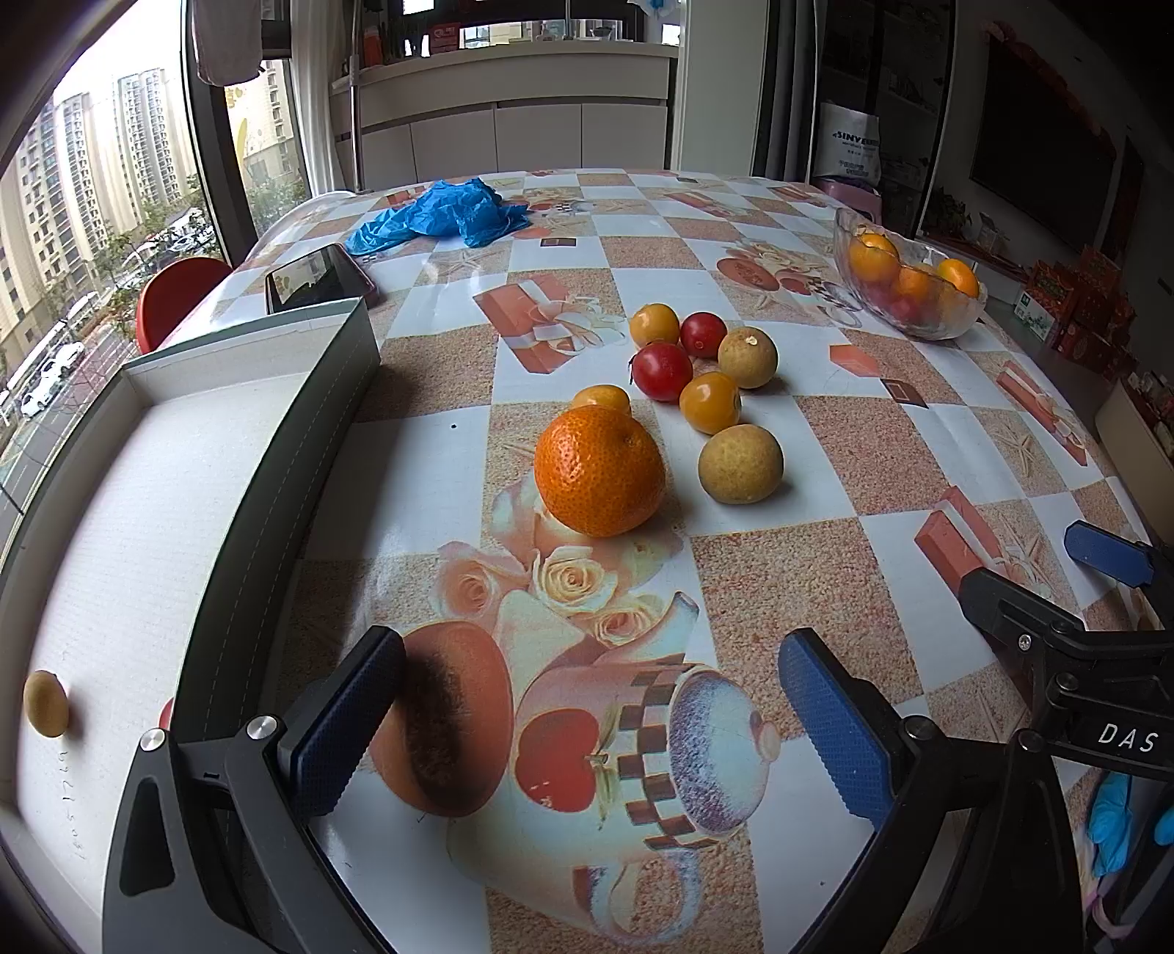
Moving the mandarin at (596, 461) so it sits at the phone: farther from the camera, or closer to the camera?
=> farther
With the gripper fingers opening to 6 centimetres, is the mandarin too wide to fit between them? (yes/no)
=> no
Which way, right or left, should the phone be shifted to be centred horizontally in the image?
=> right
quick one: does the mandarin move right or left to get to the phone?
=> left
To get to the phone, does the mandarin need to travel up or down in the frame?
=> up
